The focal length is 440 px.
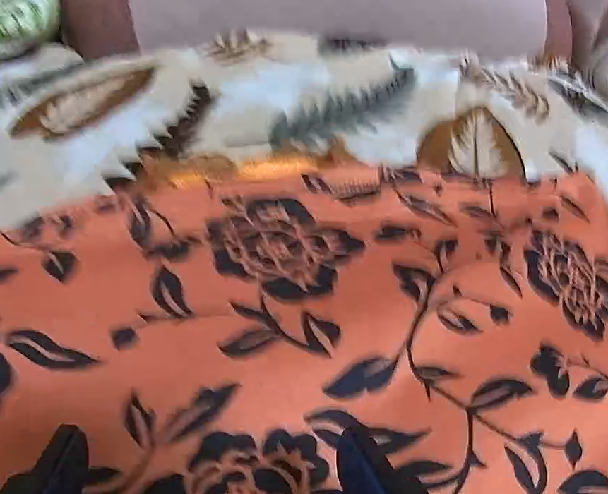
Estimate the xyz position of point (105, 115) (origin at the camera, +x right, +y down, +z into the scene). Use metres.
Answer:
(-0.169, -0.124, 0.348)

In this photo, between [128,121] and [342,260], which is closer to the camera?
[342,260]

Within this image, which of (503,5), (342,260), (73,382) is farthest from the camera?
(503,5)

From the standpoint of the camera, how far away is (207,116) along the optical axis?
0.345 m

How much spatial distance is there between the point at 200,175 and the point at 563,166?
0.341 meters

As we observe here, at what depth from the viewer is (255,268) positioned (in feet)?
0.673

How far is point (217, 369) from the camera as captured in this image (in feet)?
0.523

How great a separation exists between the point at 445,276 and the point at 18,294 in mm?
211

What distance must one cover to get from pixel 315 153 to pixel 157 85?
192mm

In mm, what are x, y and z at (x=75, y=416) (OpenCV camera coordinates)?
(-85, 63, 138)

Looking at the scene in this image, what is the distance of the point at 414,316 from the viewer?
0.186m

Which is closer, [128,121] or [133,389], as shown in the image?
[133,389]

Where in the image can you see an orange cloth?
(281, 341)

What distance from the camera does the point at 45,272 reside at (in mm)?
193

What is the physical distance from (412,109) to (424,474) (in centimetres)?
33.6

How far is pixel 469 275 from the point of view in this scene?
210mm

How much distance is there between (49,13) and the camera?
0.398m

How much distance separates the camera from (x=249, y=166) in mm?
284
